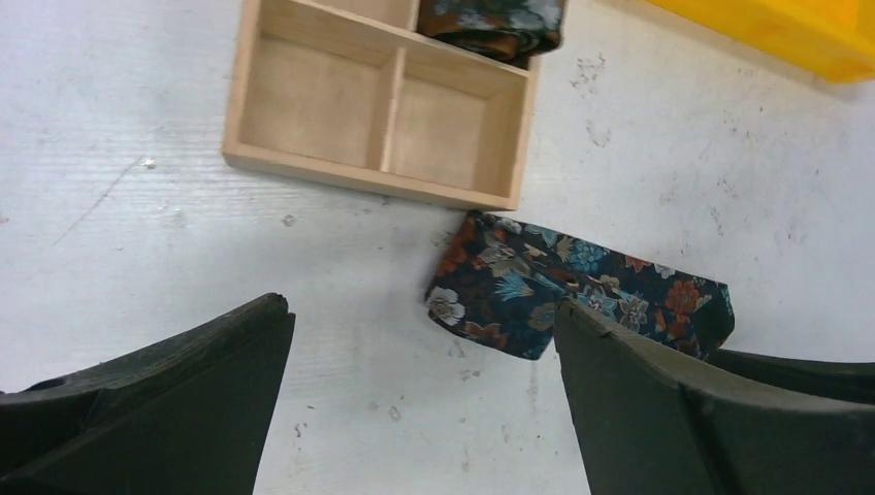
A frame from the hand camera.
Operator: The distance from the gripper fingertips to the box at column 451, row 190 is what, in cm?
Robot: Looks like 11.1 centimetres.
